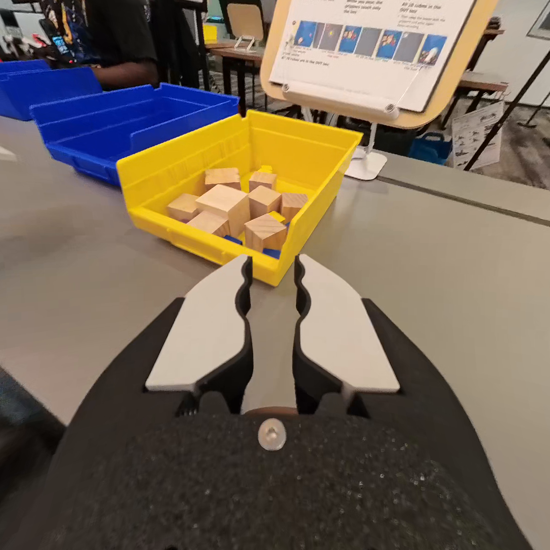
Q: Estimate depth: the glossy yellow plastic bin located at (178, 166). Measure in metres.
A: 0.319 m.
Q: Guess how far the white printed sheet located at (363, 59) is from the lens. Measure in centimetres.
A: 38.5 cm.
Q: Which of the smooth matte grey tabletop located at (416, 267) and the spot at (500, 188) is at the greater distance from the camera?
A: The spot at (500, 188).
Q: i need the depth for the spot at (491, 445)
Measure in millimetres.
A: 182 mm.
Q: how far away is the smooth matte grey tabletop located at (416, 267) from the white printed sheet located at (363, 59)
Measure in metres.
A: 0.359 m.
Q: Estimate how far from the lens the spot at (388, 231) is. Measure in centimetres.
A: 36.9 cm.
